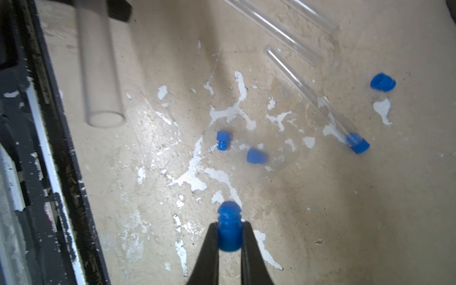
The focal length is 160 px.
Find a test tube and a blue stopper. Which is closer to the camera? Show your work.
Test tube: at (347, 134), depth ≈ 19.1 cm
Blue stopper: at (230, 225), depth ≈ 8.6 cm
Comparison: 8.6 < 19.1
Closer to the camera: blue stopper
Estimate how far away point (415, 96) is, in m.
0.196
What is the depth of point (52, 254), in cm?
19.3
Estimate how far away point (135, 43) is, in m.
0.207
